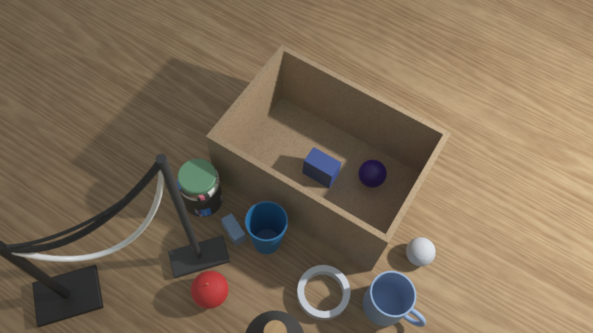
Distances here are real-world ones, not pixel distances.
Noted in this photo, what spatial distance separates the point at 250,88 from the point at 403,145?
1.111 ft

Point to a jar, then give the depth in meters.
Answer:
(200, 187), 0.979 meters

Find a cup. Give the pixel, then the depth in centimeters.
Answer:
(266, 226), 105.9 centimeters

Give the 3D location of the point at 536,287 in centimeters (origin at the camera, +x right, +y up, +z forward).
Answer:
(47.5, -23.9, 104.6)

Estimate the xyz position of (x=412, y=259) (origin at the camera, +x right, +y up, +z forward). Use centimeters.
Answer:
(22.5, -18.1, 102.3)

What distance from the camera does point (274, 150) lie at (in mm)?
1156

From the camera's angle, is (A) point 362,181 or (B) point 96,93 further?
(B) point 96,93

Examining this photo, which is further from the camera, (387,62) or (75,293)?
(387,62)

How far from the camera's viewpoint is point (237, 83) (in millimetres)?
1236

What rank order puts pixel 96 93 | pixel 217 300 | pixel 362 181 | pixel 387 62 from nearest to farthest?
pixel 217 300 → pixel 362 181 → pixel 96 93 → pixel 387 62

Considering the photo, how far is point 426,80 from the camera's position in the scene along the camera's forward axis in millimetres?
1266

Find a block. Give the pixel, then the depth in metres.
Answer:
[233, 229], 1.033 metres

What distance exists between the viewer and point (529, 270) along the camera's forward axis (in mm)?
1061

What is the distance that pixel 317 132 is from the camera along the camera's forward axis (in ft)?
3.876

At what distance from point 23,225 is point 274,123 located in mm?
556

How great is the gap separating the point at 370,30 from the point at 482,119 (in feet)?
1.158

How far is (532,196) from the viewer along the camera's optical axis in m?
1.137

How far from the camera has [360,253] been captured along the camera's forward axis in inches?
39.47

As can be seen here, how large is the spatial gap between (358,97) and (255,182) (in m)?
0.267

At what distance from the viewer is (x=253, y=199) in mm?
1096

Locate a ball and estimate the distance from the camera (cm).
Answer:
(372, 173), 107.9 cm
